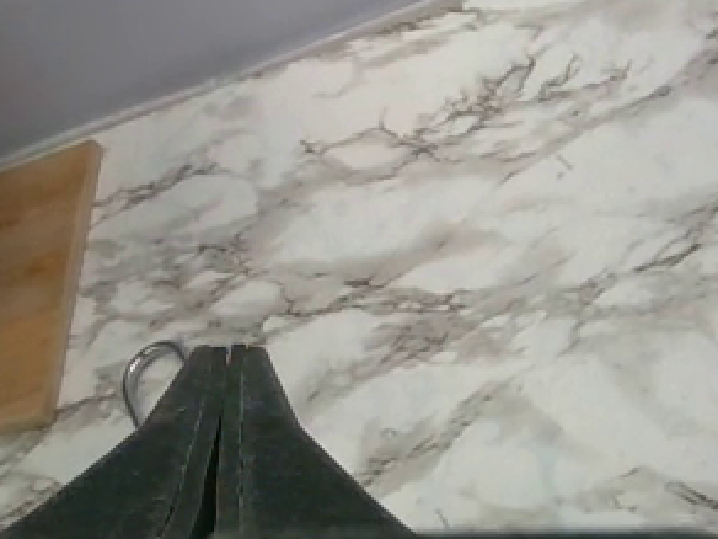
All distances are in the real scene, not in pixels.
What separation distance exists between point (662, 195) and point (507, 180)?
0.081m

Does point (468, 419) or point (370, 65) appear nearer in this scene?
point (468, 419)

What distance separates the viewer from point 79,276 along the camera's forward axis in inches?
24.34

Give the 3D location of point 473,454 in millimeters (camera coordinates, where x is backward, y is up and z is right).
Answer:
(-448, -84, 51)

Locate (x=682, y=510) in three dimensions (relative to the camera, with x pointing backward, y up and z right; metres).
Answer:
(-0.401, -0.096, 0.128)

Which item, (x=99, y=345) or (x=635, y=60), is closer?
(x=635, y=60)

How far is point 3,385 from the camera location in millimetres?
575

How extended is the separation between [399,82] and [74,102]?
0.255 meters

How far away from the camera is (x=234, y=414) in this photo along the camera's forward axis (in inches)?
4.36

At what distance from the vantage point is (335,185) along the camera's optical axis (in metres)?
0.578

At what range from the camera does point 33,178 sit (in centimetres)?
68.3

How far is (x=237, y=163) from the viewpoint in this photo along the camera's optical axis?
0.623 metres

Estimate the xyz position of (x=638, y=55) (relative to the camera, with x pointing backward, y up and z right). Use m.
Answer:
(-0.542, 0.118, 0.152)

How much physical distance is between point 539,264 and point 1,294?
0.353 metres

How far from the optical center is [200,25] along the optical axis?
0.656 metres

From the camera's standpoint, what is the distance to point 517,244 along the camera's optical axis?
503 millimetres

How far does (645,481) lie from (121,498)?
0.361 meters

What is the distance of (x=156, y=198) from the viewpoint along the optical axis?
2.082 feet

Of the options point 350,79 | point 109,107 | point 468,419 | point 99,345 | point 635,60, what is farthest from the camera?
point 109,107

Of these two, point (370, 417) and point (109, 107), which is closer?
point (370, 417)

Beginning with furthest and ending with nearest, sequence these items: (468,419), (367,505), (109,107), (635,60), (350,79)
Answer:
(109,107) > (350,79) > (635,60) > (468,419) > (367,505)

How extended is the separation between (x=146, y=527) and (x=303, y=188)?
20.20 inches

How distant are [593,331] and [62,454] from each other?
297mm
